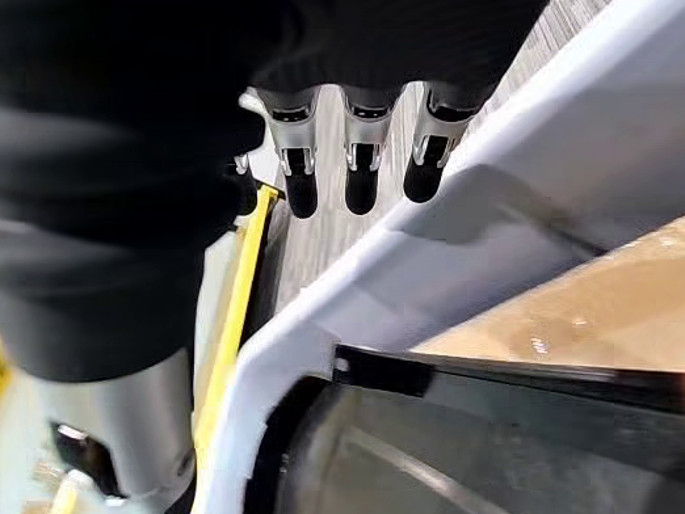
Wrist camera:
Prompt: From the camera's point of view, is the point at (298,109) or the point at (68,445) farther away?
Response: point at (298,109)

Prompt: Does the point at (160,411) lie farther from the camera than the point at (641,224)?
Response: No

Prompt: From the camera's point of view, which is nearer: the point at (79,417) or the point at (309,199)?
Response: point at (79,417)

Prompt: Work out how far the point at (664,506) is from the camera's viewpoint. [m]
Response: 0.099

